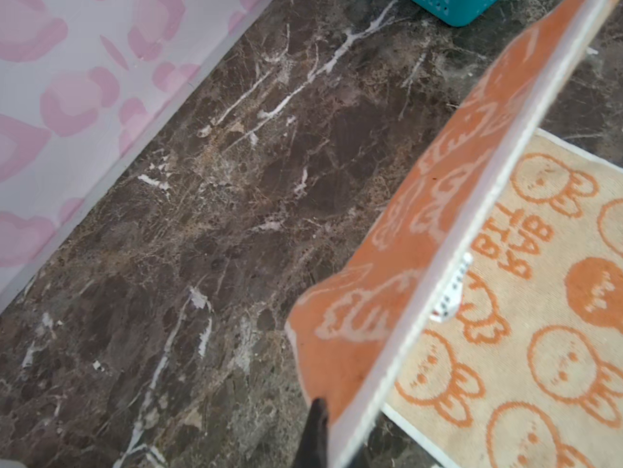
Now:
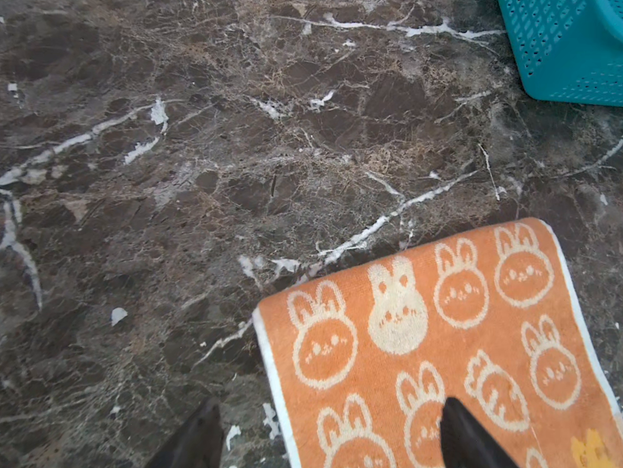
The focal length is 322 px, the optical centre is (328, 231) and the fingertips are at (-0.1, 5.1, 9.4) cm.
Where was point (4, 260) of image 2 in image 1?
out of view
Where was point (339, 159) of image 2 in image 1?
[347, 217]
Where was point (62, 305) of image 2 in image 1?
out of view
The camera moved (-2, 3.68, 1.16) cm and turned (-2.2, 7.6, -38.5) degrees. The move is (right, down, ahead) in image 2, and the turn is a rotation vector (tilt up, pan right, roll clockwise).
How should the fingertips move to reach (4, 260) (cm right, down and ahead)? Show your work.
Match in image 1: out of view, so can't triangulate
Depth: about 20.0 cm
Right of the camera = (x - centre x) * depth / focal length = (4 - 328) * 20.0 / 322 = -20.1 cm
Down from the camera = (y - centre y) * depth / focal length = (260 - 231) * 20.0 / 322 = 1.8 cm
From the fingertips = (right, down, depth) - fingertips = (-20.1, 1.8, 20.0) - (-0.1, 5.1, 9.4) = (-20.0, -3.3, 10.6) cm
Between the fingers? no
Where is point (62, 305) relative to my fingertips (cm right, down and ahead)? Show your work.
Match in image 1: out of view, so can't triangulate
Depth: about 20.0 cm
Right of the camera: about -16.5 cm
Down from the camera: about 4.3 cm
From the fingertips = (right, down, depth) - fingertips = (-16.5, 4.3, 20.0) - (-0.1, 5.1, 9.4) = (-16.4, -0.8, 10.6) cm
Between the fingers? no
